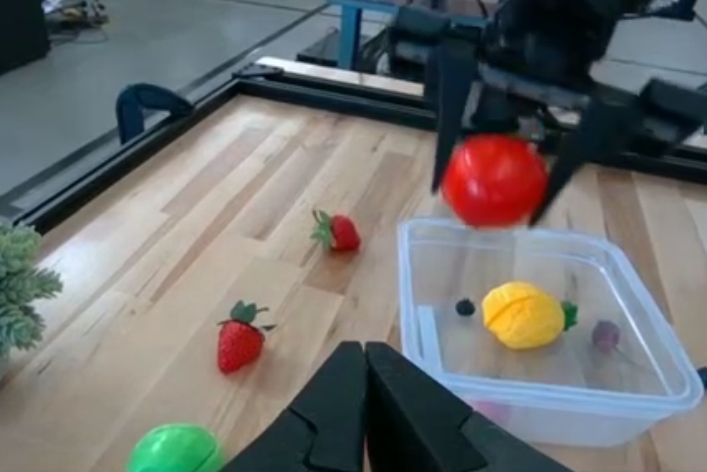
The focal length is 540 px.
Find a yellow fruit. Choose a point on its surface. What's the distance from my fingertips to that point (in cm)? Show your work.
Where the fingertips would meet: at (373, 370), depth ≈ 11.0 cm
Yellow fruit: at (527, 315), depth ≈ 38.1 cm
Forward = object depth - fingertip depth = 38.1 - 11.0 = 27.1 cm
Right of the fingertips ≈ 13.5 cm
Down from the fingertips ≈ 0.8 cm
Straight-line distance = √(forward² + right² + down²) = √(27.1² + 13.5² + 0.8²) = 30.3 cm
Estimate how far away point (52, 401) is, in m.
0.340
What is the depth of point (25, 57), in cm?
331.4
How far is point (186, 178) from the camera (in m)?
0.579
